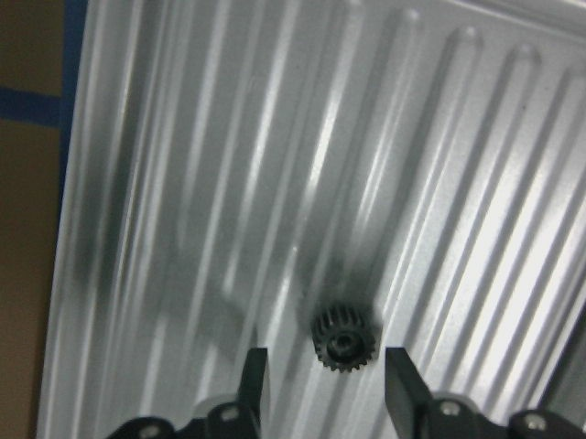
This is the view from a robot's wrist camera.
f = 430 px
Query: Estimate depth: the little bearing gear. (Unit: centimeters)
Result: 14.4
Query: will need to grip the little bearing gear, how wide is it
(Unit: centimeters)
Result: 2.0
